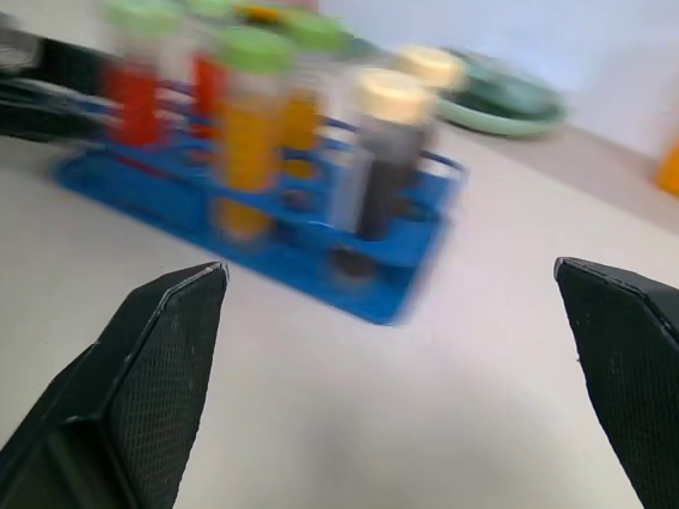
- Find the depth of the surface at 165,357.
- 7.1 centimeters.
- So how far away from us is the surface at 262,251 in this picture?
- 27.4 centimeters.
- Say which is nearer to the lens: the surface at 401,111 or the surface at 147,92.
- The surface at 401,111.
